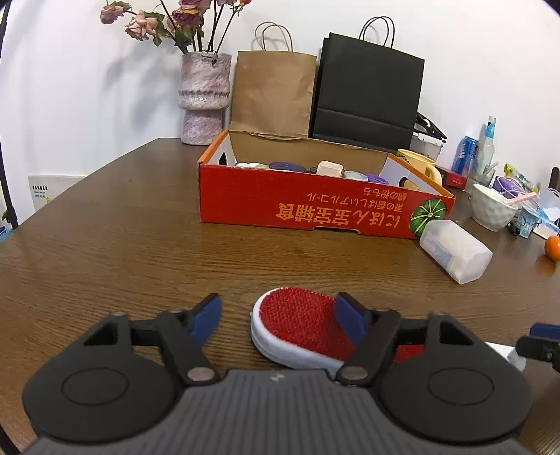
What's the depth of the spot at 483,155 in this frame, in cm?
61.9 cm
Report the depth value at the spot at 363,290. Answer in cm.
22.8 cm
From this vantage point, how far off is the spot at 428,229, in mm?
289 mm
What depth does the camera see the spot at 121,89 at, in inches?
24.3 in
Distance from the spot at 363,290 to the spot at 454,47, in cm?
82.6 cm
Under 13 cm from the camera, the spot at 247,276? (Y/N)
N
